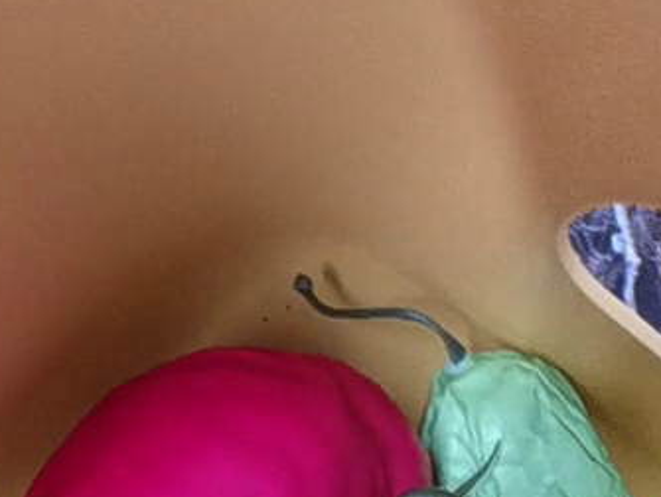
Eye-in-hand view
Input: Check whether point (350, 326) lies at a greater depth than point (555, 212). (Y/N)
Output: Y
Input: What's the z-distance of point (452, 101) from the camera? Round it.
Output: Around 7 cm.
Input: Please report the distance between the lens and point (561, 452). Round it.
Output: I'd say 10 cm.
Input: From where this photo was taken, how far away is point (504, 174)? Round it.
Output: Roughly 8 cm.
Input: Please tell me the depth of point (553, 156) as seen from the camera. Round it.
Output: The camera is 7 cm from point (553, 156).
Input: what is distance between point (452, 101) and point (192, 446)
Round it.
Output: It comes to 5 cm.
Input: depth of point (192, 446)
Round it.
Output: Roughly 7 cm from the viewpoint.
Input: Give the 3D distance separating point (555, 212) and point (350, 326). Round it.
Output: Around 6 cm.
